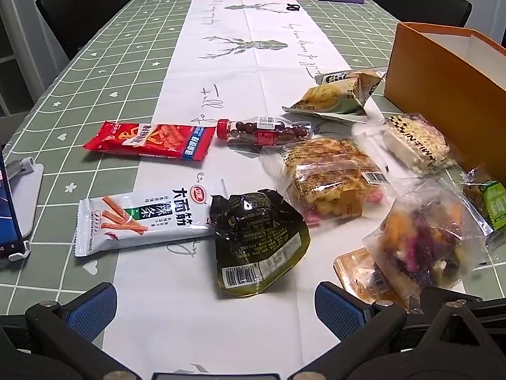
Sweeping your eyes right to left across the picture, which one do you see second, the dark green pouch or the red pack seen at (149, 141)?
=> the red pack
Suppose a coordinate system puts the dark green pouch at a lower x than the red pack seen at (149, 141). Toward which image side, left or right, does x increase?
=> left
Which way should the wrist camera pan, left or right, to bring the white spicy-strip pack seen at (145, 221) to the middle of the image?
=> left
